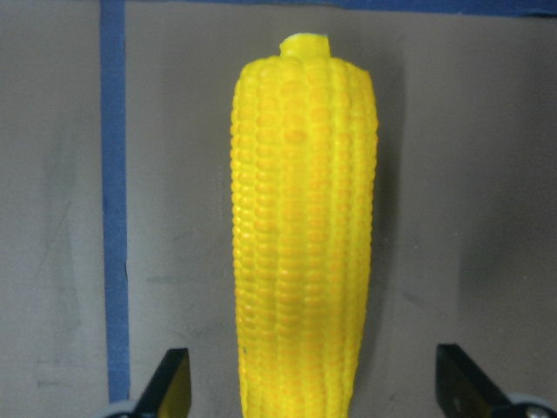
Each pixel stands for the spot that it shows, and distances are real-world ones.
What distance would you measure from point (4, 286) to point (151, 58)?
0.386 feet

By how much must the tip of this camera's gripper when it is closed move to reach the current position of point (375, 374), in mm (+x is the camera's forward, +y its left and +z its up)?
(24, -31, -17)

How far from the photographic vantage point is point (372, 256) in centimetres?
17.6

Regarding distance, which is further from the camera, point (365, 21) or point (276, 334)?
point (365, 21)

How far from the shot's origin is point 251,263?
0.136 meters

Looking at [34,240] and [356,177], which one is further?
[34,240]

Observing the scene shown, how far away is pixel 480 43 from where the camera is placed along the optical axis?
0.163 meters

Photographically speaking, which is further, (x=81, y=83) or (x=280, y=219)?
(x=81, y=83)

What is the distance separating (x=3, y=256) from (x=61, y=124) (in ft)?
0.206

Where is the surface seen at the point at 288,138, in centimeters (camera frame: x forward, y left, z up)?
(12.8, -0.3, 2.3)

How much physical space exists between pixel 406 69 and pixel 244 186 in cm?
8.5

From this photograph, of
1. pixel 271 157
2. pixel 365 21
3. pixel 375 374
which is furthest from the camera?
pixel 375 374

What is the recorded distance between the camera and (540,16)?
161mm

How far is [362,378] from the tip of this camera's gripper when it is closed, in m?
0.040

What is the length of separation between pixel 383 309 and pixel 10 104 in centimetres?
18.0

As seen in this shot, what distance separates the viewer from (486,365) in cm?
18.4

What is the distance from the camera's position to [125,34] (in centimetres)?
16.1

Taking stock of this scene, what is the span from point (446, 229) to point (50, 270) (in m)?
0.172

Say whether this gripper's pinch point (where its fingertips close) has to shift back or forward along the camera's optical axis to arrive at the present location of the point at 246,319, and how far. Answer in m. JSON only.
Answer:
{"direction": "back", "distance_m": 0.020}

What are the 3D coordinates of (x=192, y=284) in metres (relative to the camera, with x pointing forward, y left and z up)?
(0.177, 0.038, -0.032)

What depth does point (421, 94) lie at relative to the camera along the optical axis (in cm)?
16.5

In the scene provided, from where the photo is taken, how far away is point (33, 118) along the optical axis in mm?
165

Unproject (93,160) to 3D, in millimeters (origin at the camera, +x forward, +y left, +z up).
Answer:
(168, 78, 21)

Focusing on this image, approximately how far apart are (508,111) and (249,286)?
0.128 metres

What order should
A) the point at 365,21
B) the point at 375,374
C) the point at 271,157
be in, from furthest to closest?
the point at 375,374, the point at 365,21, the point at 271,157

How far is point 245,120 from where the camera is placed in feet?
0.435

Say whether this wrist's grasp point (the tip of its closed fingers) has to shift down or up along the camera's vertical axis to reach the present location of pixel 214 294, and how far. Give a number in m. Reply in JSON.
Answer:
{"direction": "up", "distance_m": 0.021}
